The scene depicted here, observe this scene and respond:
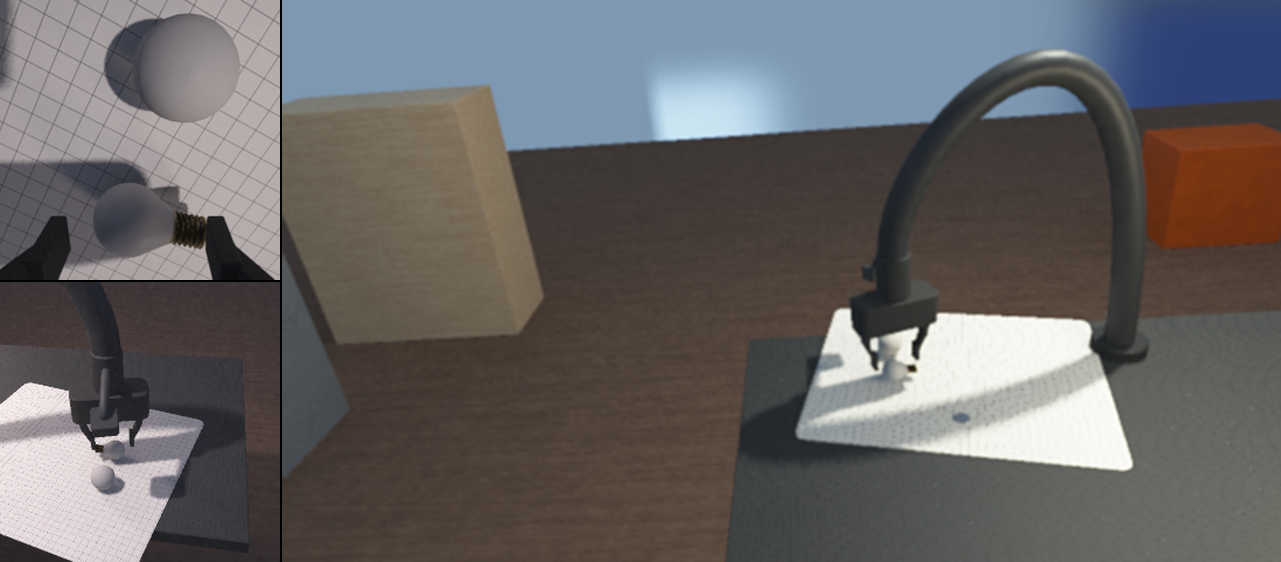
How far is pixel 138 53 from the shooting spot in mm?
106

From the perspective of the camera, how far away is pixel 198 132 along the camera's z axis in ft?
0.478

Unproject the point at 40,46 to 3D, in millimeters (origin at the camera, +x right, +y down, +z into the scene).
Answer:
(-47, -45, 134)

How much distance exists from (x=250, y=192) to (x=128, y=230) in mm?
75

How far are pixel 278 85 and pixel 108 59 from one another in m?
0.083

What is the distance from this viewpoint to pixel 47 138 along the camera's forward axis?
0.489 ft

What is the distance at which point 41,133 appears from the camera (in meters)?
0.148

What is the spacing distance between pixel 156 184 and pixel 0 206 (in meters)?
0.091

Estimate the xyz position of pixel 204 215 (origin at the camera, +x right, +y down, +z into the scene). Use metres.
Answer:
(0.037, 0.043, 0.161)

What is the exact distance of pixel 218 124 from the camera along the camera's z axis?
0.472 feet

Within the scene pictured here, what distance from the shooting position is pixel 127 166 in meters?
0.153

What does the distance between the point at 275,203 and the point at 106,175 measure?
0.096m

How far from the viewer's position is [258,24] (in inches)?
5.05

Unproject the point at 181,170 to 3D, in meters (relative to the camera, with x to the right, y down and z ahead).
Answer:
(0.022, 0.016, 0.153)

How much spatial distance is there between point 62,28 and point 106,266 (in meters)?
0.138

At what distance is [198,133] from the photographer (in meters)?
0.146

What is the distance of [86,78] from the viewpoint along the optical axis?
5.45 inches
